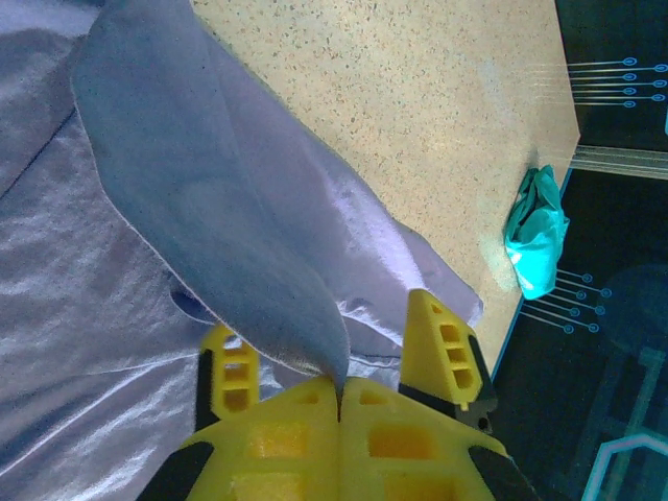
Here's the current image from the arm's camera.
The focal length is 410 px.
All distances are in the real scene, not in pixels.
Quick check: how far is the spot at (647, 233) from the spot at (148, 365)? Roughly is fine. 903 millimeters
How much more distant than the spot at (421, 172) is the spot at (477, 248)? Roughly is fine. 164 millimeters
At what distance from the camera does the spot at (566, 174) appear? Roughly is fine. 883 millimeters
Roughly how much farther back than the spot at (148, 365) is the spot at (295, 230)? Roughly is fine. 57 millimeters
Is the camera more than 1400 millimeters away from the spot at (647, 233)? (Y/N) N
Give me the direct distance from the spot at (566, 174) to the spot at (553, 338). Roughly is fine. 357 millimeters
Is distance camera to the spot at (553, 338) smaller than 1000 millimeters? (Y/N) Y
What is the direct line distance between the spot at (477, 248) and the spot at (295, 230)? Roughly is fine. 364 millimeters
